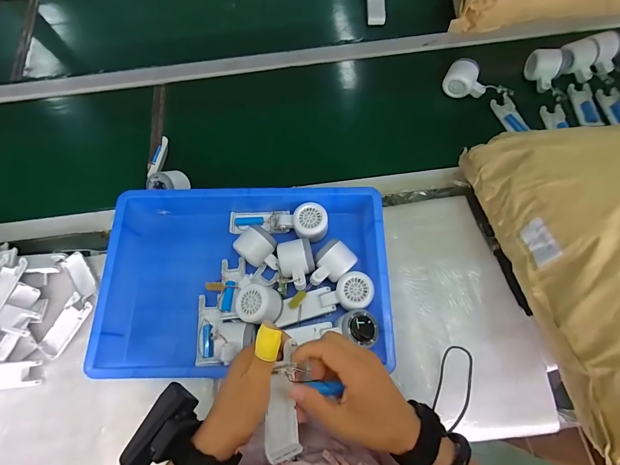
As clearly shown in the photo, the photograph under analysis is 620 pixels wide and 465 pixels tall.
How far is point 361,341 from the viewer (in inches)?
18.97

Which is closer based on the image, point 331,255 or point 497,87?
point 331,255

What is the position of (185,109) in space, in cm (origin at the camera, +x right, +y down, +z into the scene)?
(-29.4, -29.1, 78.9)

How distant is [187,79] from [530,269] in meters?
0.774

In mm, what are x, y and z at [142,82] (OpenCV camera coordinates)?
(-371, -332, 739)

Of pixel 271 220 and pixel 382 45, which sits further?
pixel 382 45

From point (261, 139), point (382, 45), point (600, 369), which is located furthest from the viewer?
point (261, 139)

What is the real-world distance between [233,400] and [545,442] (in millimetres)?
819

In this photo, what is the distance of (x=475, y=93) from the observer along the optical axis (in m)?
0.677

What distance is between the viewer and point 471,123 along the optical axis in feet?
2.297

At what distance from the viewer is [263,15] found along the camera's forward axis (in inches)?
32.30

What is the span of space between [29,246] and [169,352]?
0.330 m

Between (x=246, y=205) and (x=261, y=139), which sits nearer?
(x=246, y=205)

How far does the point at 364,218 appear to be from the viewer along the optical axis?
594mm

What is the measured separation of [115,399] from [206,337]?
0.176 metres

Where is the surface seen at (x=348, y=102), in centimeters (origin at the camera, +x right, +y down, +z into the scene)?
(9.5, -31.8, 81.4)

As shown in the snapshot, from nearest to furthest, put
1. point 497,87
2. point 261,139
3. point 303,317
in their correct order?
point 303,317 < point 497,87 < point 261,139

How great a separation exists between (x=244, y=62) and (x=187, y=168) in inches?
11.38

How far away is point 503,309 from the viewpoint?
0.534 m

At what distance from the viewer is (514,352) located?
514mm

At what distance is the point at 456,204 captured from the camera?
1.989 feet

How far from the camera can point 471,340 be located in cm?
52.0

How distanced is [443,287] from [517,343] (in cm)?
13.3
